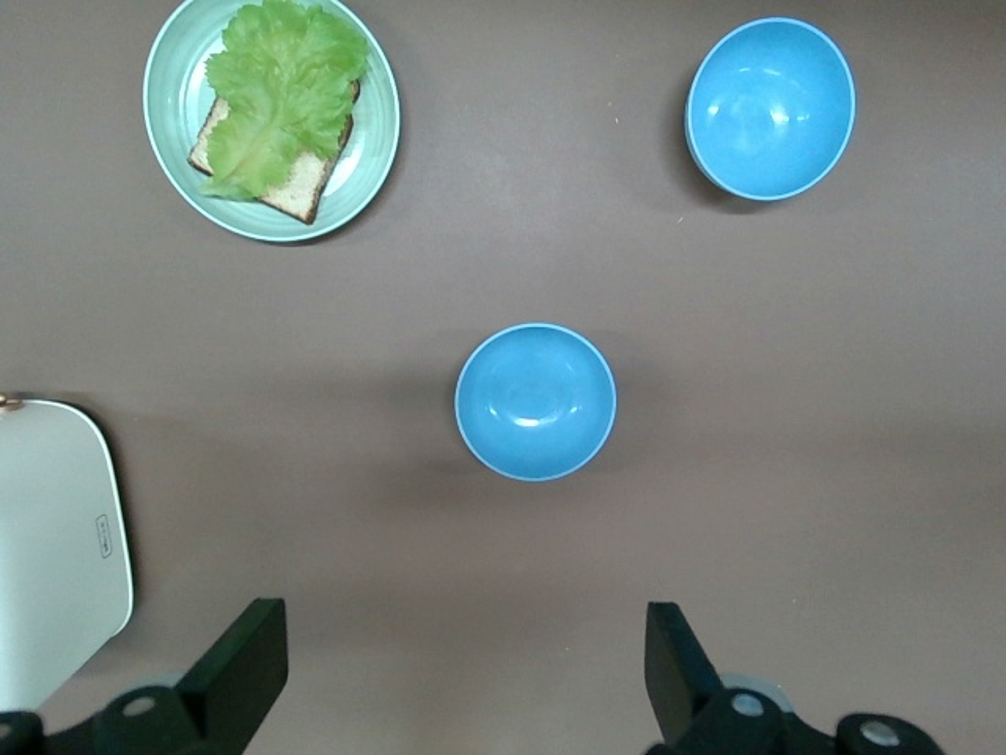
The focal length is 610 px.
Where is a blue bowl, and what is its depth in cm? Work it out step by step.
Position in the image: (771, 110)
Opposite edges: (686, 109), (854, 109)
Apparent size = 854 - 686 = 168 px
True size ~ 13.3 cm
Depth = focal length * true size / apparent size = 610 * 13.3 / 168 = 48.3 cm
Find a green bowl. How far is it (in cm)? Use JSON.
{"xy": [179, 95], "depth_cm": 48.2}
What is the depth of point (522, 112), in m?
0.51
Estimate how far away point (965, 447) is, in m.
0.58
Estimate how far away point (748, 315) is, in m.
0.55
